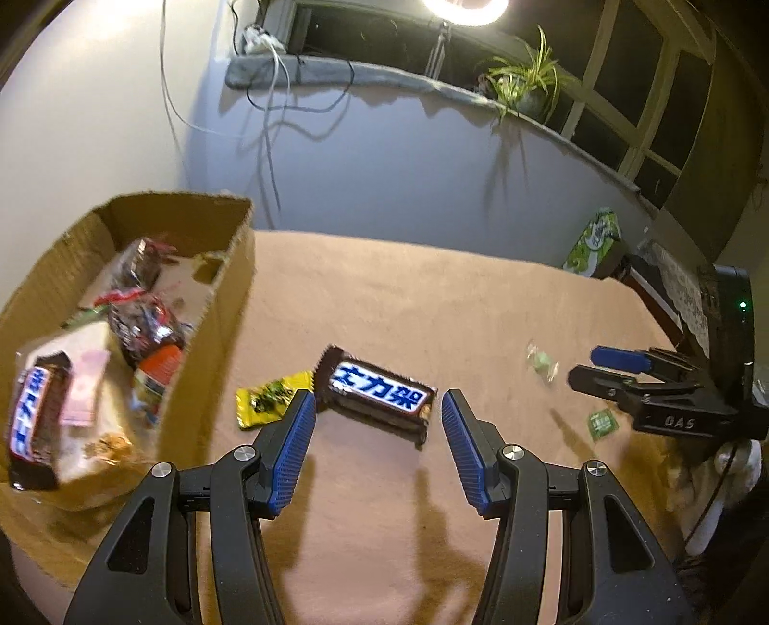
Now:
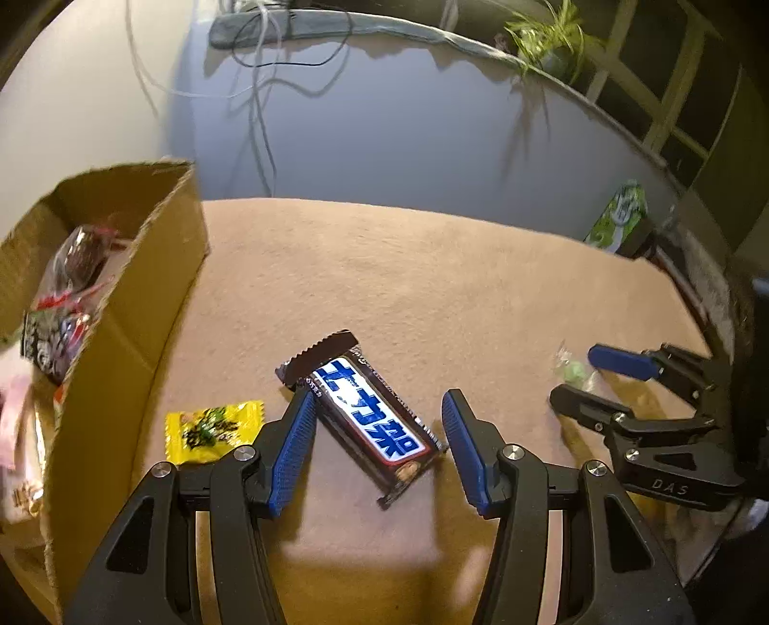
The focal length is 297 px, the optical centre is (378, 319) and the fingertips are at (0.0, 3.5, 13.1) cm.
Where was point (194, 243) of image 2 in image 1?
[250, 263]
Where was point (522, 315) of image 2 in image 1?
[499, 322]
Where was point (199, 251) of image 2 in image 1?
[250, 270]
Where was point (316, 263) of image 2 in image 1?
[342, 283]
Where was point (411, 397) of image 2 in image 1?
[418, 375]
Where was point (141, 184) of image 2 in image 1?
[202, 211]
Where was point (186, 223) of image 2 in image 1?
[248, 247]
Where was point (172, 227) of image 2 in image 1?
[243, 249]
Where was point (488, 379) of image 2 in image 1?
[473, 364]
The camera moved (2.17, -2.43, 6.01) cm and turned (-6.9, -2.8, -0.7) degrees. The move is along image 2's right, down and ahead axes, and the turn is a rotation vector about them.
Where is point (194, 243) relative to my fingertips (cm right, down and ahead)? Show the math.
In image 1: (250, 263)
Lens distortion: too large to triangulate
Depth by eye ≈ 14.7 cm
Right of the camera ≈ -10.9 cm
Down from the camera ≈ -4.5 cm
Offset = (right, down, depth) - fingertips = (-10.9, -4.5, 14.7) - (0.0, 3.5, 13.1) = (-10.9, -8.0, 1.6) cm
If I closed now, would that point be between the fingertips? no
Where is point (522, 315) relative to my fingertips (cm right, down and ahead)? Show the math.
In image 1: (499, 322)
Lens distortion: small
Without the rotation = (499, 322) rotated by (6.9, 2.8, 0.7) degrees = (517, 287)
Parallax in y = 287 - 315 = -28 px
Pixels from centre = 287 - 319 = -32 px
Depth = (focal length × move down - pixels from centre × move ahead) / parallax = (297 × (-2.43) - (-32) × 6.01) / (-28) = (-721.71 - (-192.32)) / (-28) = -529.39 / (-28) = 18.9 cm
Right of the camera ≈ 10.0 cm
Down from the camera ≈ -0.3 cm
Offset = (right, down, depth) - fingertips = (10.0, -0.3, 18.9) - (0.0, 3.5, 13.1) = (10.0, -3.8, 5.8) cm
If I closed now, would that point be between the fingertips? no
